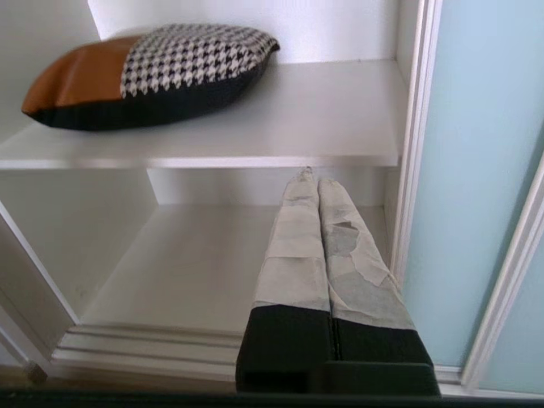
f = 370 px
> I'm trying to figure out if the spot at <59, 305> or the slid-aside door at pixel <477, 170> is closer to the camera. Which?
the slid-aside door at pixel <477, 170>
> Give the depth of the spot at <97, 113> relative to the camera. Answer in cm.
around 64.9 cm
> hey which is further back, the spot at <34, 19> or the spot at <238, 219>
the spot at <238, 219>
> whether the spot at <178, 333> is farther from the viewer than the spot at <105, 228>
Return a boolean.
false
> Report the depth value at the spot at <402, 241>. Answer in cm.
around 55.2 cm
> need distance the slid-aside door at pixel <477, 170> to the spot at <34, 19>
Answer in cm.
around 90.5 cm
